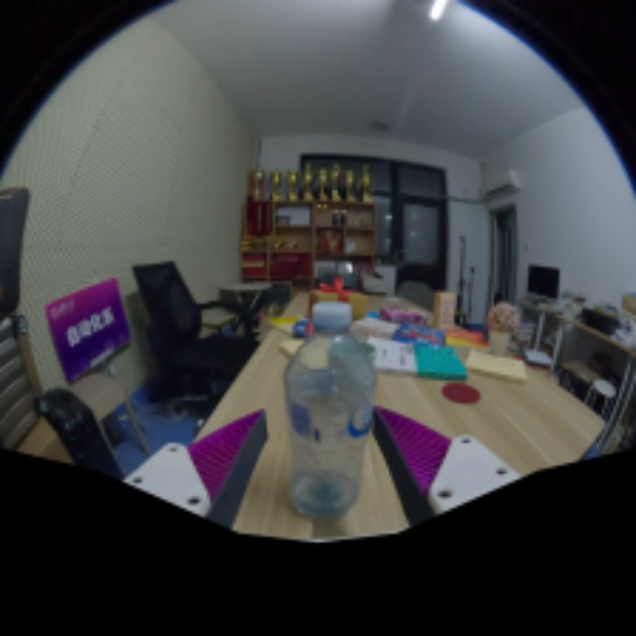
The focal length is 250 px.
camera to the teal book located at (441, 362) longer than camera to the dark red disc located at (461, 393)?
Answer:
Yes
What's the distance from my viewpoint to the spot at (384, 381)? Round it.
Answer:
About 52 cm
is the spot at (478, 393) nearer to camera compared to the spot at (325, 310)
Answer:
No
